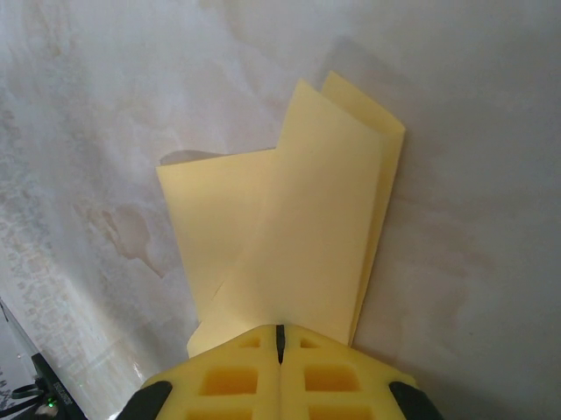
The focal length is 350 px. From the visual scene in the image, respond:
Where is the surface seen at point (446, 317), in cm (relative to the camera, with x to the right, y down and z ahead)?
(3.0, 1.9, 6.2)

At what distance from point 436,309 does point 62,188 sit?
0.618ft

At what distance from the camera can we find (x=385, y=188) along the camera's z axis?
61 mm

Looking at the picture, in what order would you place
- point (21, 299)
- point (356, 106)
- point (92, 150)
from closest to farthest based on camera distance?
point (356, 106), point (92, 150), point (21, 299)

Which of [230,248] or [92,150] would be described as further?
[92,150]

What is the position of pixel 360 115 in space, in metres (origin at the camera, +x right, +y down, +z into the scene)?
(0.014, -0.017, 0.060)

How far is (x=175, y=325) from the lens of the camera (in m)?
0.141

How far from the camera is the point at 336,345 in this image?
7.8 centimetres

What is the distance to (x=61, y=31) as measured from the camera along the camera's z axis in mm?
125

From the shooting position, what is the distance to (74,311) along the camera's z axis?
0.832 ft

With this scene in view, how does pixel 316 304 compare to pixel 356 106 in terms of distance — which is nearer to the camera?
pixel 356 106

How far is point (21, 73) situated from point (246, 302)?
0.165 m

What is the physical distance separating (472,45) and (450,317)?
4.4 centimetres

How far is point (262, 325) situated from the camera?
0.089 metres

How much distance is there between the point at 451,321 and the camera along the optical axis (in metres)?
0.061

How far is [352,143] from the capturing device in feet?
0.205

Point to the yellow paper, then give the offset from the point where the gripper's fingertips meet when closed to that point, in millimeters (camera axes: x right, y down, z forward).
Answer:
[299, 228], offset (4, -32, -16)

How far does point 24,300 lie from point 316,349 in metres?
0.445
